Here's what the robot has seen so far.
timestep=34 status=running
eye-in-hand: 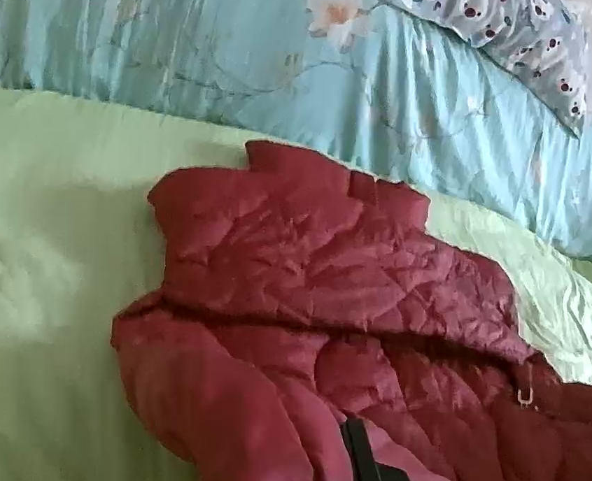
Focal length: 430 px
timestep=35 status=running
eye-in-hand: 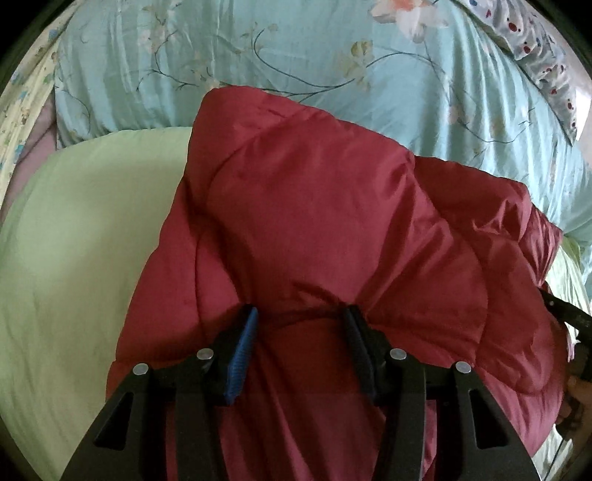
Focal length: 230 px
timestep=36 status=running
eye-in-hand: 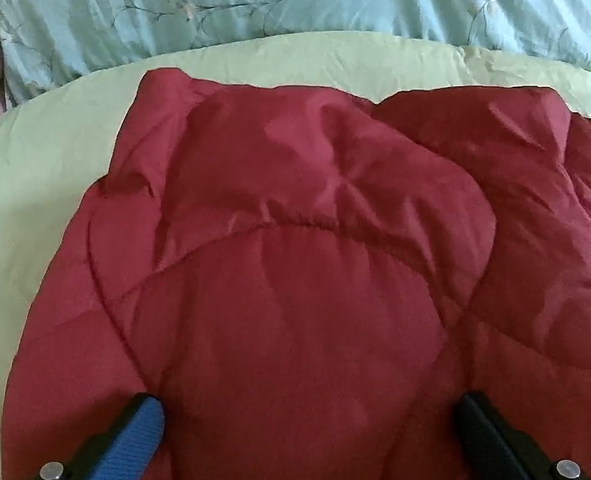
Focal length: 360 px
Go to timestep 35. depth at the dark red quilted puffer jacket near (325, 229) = 118 mm
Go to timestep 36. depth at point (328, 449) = 96 mm
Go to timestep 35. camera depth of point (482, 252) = 125 mm
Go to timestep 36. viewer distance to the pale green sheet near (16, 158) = 382 mm
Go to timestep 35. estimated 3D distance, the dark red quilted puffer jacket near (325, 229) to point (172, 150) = 274 mm
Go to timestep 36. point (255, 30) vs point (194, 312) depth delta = 308 mm
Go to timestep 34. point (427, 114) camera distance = 656 mm
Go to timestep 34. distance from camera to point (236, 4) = 573 mm
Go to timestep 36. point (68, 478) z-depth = 57 mm
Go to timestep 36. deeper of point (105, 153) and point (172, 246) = Point (105, 153)
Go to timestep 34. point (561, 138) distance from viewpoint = 682 mm
